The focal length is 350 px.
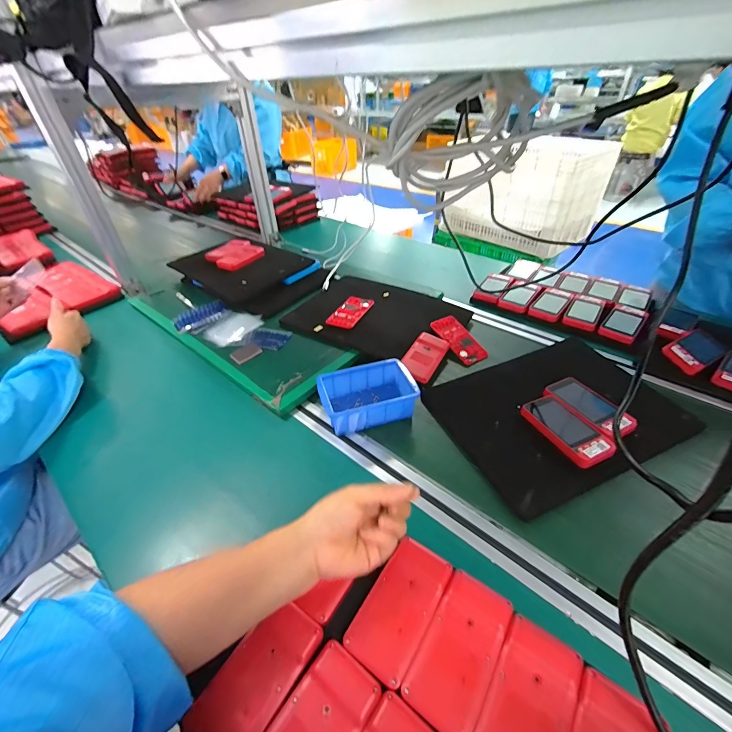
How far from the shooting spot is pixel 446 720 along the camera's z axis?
0.29 meters

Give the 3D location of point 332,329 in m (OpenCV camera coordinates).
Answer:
(-0.068, -0.075, 0.720)

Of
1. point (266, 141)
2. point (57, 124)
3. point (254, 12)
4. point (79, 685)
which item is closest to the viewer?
point (79, 685)

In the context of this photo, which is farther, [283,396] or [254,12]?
[283,396]

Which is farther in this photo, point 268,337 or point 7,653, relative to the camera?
point 268,337

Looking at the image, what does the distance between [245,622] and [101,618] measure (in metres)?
0.10

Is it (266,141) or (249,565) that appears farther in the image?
(266,141)

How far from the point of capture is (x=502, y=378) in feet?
1.99

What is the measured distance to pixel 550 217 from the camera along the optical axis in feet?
5.28

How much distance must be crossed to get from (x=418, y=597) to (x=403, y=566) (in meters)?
0.03

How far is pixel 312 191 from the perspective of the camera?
1343mm

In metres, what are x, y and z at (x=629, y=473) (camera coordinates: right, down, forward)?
(0.363, 0.149, 0.482)

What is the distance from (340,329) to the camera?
715 mm

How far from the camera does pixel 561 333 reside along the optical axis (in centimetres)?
72.2

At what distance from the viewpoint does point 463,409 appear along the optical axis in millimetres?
580

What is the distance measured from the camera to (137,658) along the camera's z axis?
25.1 centimetres

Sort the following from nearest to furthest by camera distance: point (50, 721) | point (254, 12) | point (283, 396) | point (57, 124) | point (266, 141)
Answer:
point (50, 721) < point (254, 12) < point (283, 396) < point (57, 124) < point (266, 141)

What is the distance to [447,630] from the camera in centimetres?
33.0

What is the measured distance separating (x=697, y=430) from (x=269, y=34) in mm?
738

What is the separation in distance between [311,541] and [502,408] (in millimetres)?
374

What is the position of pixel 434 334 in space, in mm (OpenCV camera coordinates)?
(138, -63, 705)

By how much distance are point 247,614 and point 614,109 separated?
0.54m

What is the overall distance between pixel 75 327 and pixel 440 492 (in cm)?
77.6
